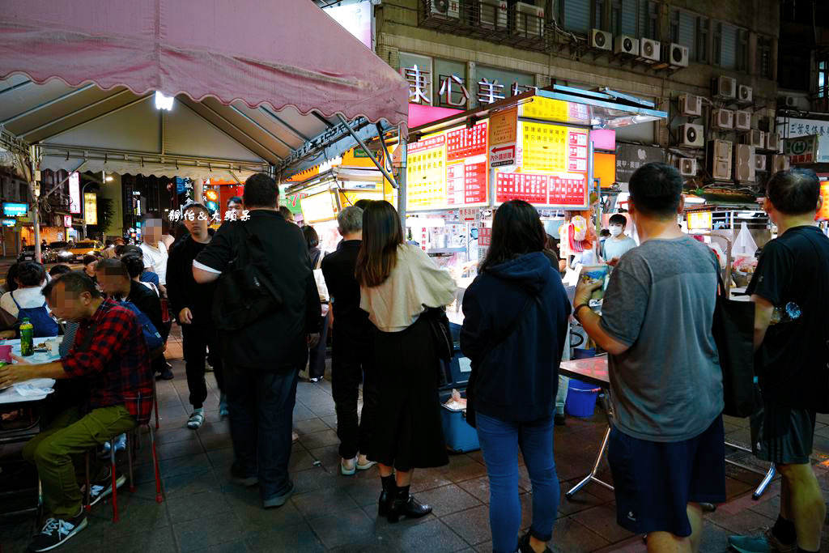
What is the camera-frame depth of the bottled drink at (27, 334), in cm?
415.6
